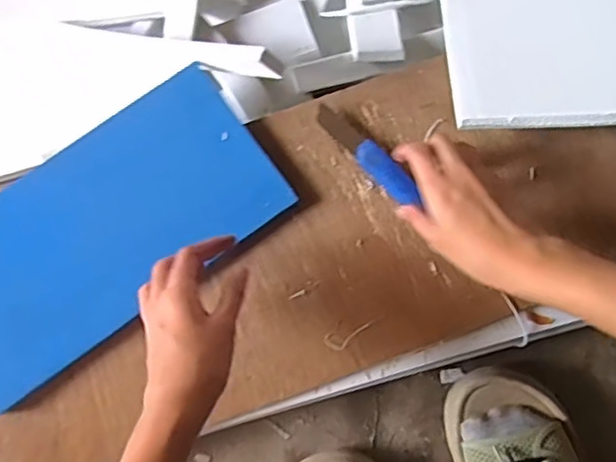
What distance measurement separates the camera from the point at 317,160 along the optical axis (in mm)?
528

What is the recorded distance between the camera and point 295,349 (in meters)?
0.512

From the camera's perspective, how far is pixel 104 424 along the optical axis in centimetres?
51.2

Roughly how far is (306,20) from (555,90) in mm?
241

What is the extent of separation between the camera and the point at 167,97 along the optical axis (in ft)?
1.749

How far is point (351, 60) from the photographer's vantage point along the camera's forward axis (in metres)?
0.571

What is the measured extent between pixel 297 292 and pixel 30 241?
22.0 cm

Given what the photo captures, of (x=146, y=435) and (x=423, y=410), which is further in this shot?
(x=423, y=410)

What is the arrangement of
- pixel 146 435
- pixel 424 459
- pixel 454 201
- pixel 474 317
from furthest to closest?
pixel 424 459 → pixel 474 317 → pixel 454 201 → pixel 146 435

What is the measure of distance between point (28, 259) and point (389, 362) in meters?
0.301

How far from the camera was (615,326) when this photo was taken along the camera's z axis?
0.362m

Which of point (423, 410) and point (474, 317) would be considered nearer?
point (474, 317)

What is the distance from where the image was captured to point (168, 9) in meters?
0.588

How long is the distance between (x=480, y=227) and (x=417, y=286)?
0.108 meters

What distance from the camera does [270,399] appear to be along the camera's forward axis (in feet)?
1.668

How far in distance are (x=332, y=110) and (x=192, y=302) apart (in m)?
0.211

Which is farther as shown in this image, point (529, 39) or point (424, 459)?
point (424, 459)

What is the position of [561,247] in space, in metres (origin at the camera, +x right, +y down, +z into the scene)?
(0.161, 0.009, 0.395)

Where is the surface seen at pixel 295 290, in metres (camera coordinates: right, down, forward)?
(-0.009, 0.047, 0.518)

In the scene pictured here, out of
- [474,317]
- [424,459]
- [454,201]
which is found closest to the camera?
[454,201]

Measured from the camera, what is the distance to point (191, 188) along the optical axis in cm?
52.5

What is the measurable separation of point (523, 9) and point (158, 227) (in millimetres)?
370

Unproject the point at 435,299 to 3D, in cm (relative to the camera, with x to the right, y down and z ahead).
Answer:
(10.4, 5.4, 50.9)
